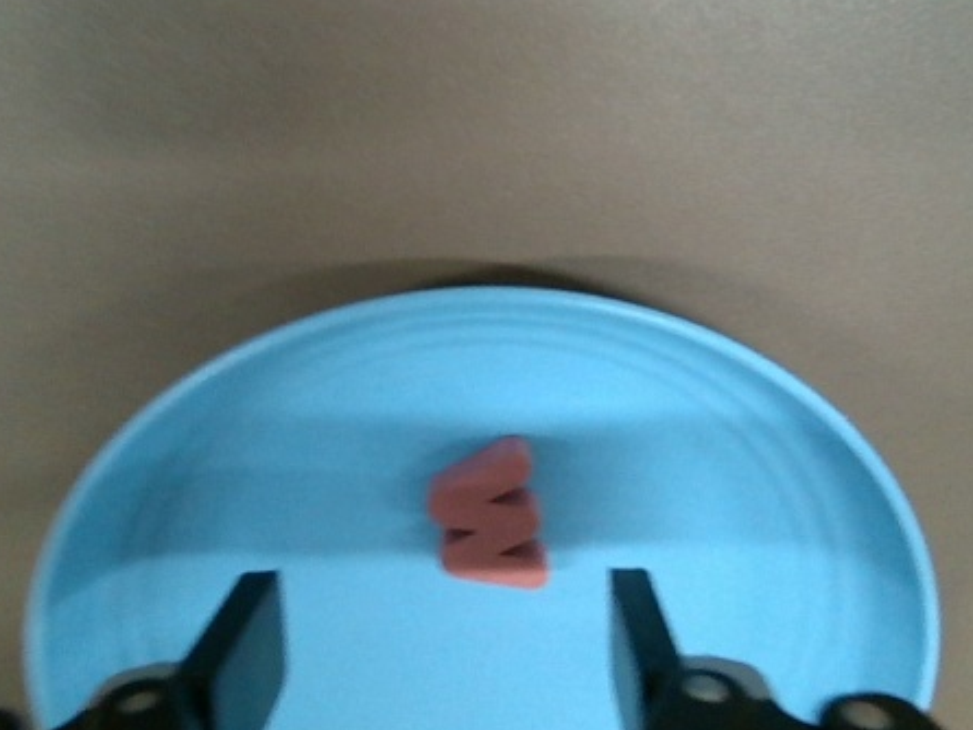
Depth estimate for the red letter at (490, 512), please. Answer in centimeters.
18.4 cm

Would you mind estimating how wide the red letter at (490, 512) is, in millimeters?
22 mm

